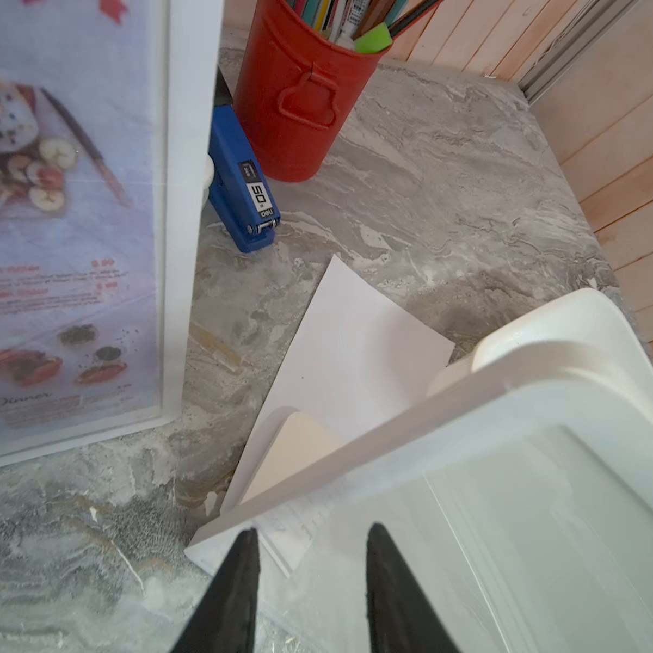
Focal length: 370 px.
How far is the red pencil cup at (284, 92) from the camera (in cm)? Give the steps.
True span ≈ 8.0 cm
Endpoints: (241, 69), (342, 124)
Apparent span = √((342 - 241)² + (124 - 69)²) = 115 px
Depth = focal length × true span / apparent span = 370 × 8.0 / 115 = 25.7 cm
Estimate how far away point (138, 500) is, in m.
0.20
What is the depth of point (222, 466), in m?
0.23
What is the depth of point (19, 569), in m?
0.18
